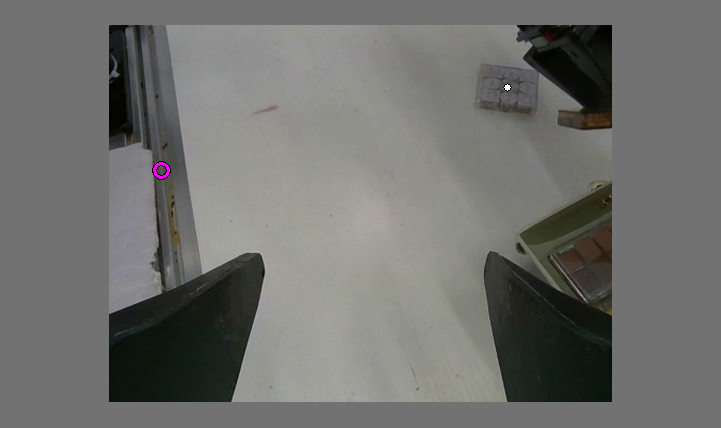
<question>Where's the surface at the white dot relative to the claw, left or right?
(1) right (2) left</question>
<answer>1</answer>
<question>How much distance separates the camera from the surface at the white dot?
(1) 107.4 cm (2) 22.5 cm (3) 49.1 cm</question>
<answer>3</answer>
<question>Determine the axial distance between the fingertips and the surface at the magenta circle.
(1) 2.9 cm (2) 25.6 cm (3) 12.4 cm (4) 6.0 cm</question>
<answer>2</answer>
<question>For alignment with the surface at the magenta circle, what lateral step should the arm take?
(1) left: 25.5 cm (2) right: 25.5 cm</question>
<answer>1</answer>
